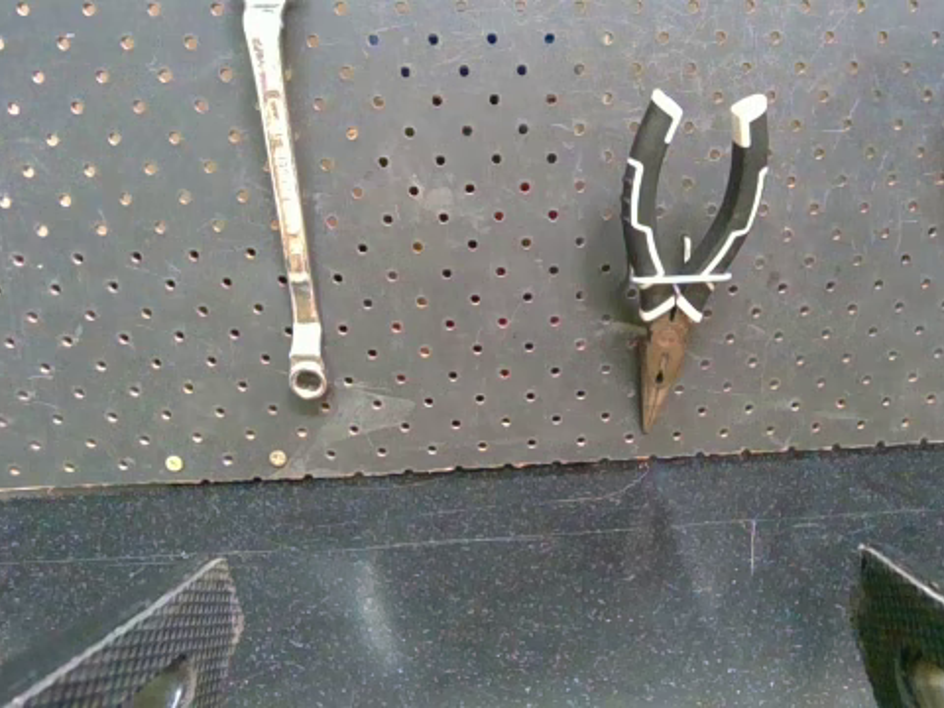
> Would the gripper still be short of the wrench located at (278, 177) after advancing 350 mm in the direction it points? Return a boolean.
false
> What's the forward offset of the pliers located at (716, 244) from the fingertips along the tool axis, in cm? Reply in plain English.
Looking down the gripper's axis, the fingertips are behind the pliers located at (716, 244) by 20 cm.
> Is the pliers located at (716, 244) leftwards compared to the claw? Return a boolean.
false
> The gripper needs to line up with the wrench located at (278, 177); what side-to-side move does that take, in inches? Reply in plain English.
The off-center distance of the wrench located at (278, 177) from the gripper centerline is 5 in left.
